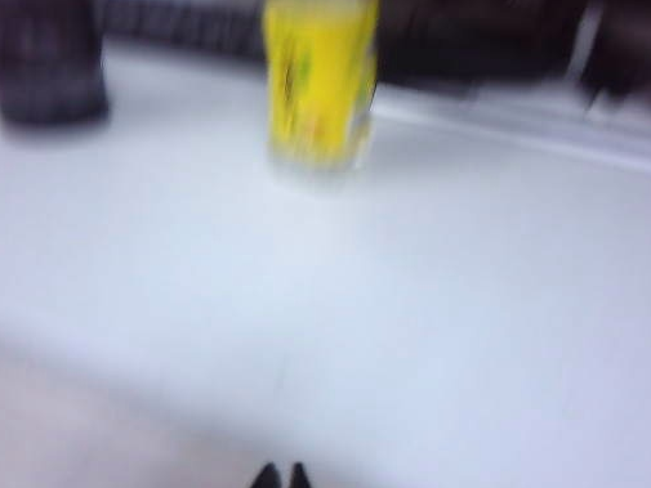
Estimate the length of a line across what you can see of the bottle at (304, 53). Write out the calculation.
True size ≈ 6.0 cm
Edges: (266, 53), (374, 53)
Size in the image = 374 - 266 = 108 px
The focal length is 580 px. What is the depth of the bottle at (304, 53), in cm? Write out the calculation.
Depth = focal length × true size / size in the image = 580 × 6.0 / 108 = 32.2 cm
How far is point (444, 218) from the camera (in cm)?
31.4
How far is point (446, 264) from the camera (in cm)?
28.1
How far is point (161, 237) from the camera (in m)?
0.290
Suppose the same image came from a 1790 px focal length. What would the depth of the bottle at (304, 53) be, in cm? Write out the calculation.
Depth = focal length × true size / size in the image = 1790 × 6.0 / 108 = 99.4 cm
